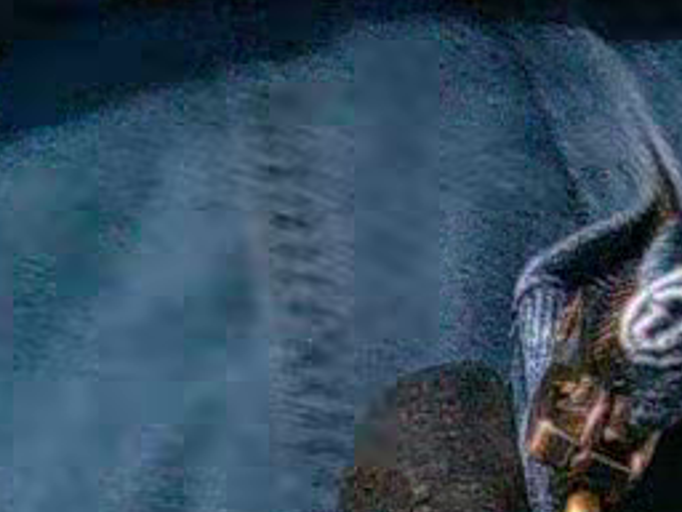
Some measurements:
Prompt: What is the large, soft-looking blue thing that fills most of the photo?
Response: It looks like a piece of fabric, possibly a garment.

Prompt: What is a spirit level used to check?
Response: A spirit level is used to check whether a surface is perfectly horizontal or vertical.

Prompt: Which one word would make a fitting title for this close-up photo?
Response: Textile

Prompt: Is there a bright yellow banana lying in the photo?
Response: No, there is no banana in the photo.

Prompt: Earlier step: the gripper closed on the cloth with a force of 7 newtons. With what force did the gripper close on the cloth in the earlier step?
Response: It closed with a force of 7 newtons.

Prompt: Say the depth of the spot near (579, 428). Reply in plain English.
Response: 0.068 meters or so.

